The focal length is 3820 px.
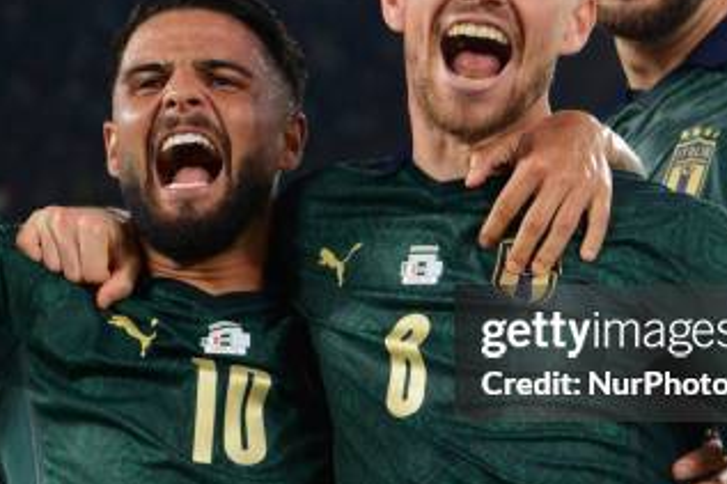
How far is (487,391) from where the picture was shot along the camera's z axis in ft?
18.3

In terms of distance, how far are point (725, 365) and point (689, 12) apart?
222 centimetres

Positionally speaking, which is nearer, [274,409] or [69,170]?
[274,409]

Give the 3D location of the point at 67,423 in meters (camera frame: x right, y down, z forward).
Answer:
(-0.47, 0.29, 6.06)

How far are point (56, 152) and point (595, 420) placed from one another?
94.6ft

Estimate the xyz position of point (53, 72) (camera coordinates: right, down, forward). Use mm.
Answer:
(-2902, -1591, 35802)

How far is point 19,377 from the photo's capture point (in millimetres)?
6162

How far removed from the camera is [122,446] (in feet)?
19.6

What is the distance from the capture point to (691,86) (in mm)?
7628

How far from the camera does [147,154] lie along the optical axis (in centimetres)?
633

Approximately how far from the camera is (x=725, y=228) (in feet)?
18.7

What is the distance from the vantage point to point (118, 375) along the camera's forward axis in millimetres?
6097

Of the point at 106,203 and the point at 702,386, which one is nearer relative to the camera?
the point at 702,386

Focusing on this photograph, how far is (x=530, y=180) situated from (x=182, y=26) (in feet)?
3.35

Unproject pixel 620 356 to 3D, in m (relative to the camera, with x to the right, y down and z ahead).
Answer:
(0.37, 0.17, 5.58)

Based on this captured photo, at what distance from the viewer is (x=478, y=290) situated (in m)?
5.75

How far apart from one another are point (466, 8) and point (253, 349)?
0.65m

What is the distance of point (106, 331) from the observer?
6.14 m

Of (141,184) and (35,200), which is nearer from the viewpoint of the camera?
(141,184)

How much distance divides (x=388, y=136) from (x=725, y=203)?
27588 mm

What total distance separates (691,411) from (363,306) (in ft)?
1.90
